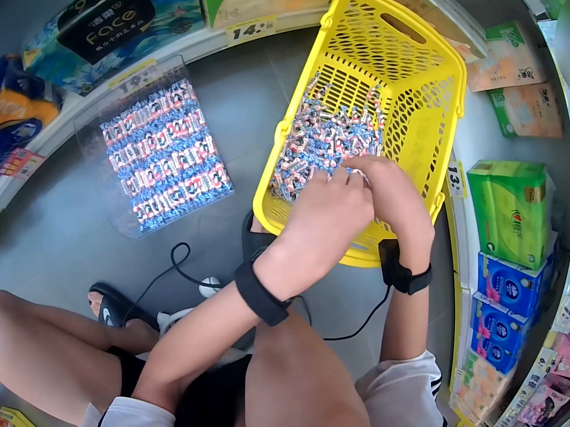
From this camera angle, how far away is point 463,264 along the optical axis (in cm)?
58.7

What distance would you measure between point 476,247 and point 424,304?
0.456m

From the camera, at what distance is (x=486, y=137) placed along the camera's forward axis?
1.657ft

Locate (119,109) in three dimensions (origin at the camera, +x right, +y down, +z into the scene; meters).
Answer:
(-0.364, -0.235, 0.417)

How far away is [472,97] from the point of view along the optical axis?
1.605ft

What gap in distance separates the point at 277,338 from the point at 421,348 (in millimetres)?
234

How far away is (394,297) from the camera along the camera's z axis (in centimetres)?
31.8

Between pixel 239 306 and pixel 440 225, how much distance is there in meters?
0.740

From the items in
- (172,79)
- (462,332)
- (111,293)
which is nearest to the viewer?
(172,79)

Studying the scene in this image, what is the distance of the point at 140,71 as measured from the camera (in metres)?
0.338

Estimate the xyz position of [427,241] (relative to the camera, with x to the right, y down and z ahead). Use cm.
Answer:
(18.5, 3.5, 27.9)

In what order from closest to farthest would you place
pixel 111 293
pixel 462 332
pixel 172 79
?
pixel 172 79, pixel 111 293, pixel 462 332

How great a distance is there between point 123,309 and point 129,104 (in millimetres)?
490

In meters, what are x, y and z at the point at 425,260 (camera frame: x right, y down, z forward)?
(0.186, 0.060, 0.285)

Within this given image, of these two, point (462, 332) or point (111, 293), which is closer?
point (111, 293)

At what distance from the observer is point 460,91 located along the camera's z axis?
350mm

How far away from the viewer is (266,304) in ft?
0.671

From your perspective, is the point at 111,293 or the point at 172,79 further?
the point at 111,293

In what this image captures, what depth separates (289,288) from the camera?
210 millimetres

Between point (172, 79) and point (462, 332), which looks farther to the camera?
point (462, 332)

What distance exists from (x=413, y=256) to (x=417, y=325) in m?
0.117

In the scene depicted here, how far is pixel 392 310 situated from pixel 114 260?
597mm

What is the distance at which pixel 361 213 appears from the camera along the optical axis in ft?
0.813
